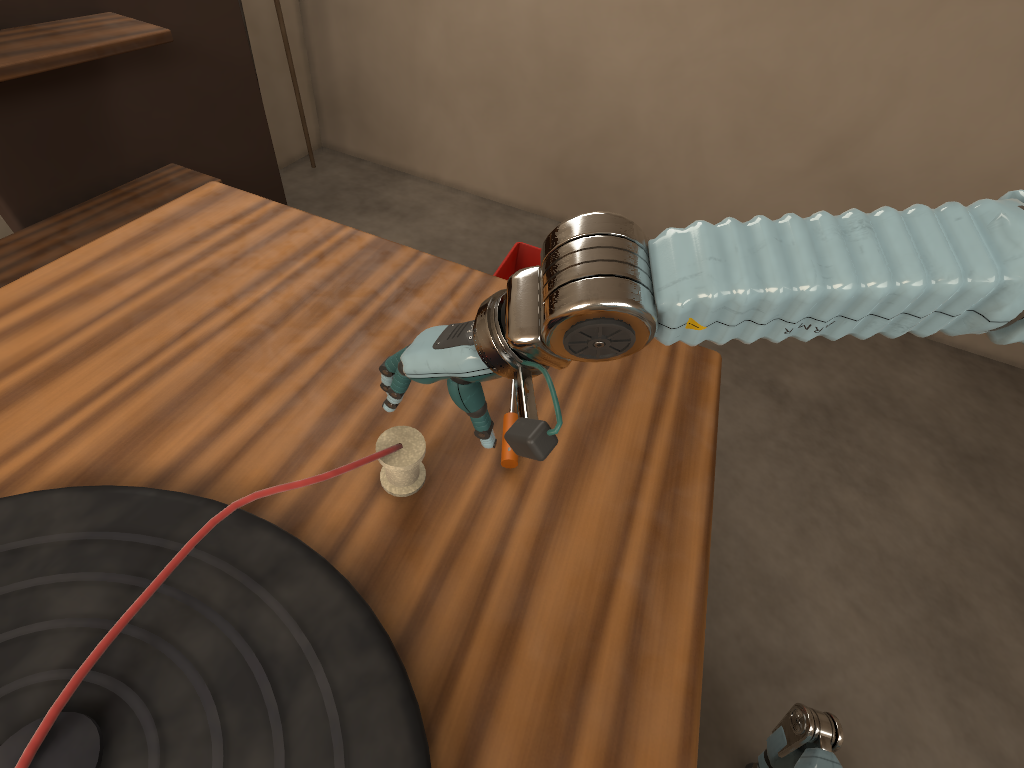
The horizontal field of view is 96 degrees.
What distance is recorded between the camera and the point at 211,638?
32.4 centimetres

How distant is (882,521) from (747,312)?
1551 mm

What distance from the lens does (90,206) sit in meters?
1.214

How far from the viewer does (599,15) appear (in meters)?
1.656

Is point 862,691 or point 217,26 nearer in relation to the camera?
point 862,691

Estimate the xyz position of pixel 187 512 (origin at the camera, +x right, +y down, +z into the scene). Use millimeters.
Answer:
(-267, 106, 377)

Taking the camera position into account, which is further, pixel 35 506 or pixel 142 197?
pixel 142 197

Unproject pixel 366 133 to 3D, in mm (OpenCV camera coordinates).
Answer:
(-724, -1247, 2283)

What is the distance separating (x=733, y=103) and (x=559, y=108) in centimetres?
66.6

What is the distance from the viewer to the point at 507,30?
1.783 metres

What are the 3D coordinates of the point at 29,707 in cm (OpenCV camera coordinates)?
(-30.2, 20.2, 28.7)

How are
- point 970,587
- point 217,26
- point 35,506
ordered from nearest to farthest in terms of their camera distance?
point 35,506 → point 970,587 → point 217,26

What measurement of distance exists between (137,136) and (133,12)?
0.981ft

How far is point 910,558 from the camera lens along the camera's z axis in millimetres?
1299

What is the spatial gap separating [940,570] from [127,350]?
6.202ft

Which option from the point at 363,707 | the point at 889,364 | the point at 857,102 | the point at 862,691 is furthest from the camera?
the point at 889,364

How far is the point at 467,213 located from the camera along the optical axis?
218.2cm

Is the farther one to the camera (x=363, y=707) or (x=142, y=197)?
(x=142, y=197)

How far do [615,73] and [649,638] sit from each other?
1984 mm

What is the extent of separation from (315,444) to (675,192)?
197.5 centimetres

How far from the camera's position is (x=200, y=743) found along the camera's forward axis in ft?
0.942

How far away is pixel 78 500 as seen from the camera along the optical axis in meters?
0.372

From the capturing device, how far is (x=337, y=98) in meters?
2.209
